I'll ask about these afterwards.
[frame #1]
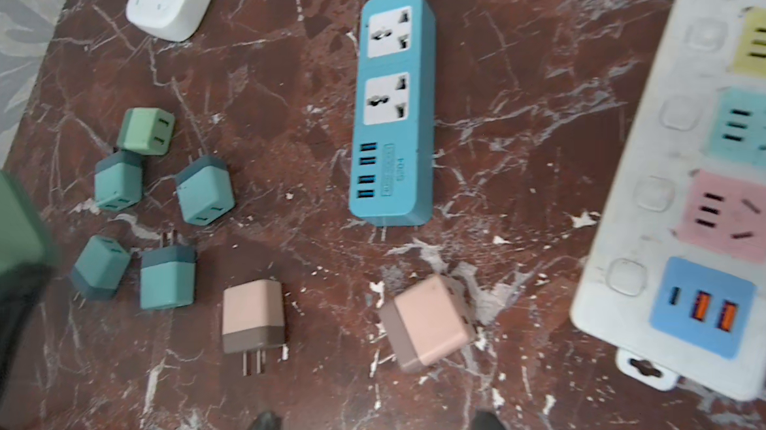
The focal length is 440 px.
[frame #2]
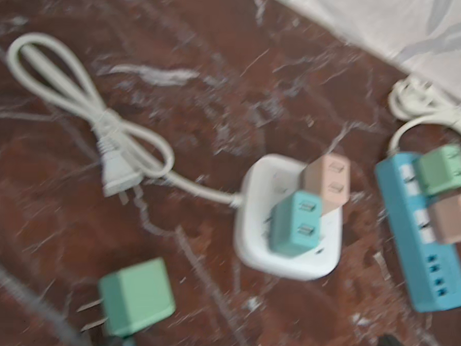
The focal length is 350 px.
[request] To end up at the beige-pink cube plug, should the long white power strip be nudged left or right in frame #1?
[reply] left
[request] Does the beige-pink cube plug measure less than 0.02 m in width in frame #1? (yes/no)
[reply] no
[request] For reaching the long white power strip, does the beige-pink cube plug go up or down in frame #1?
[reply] up
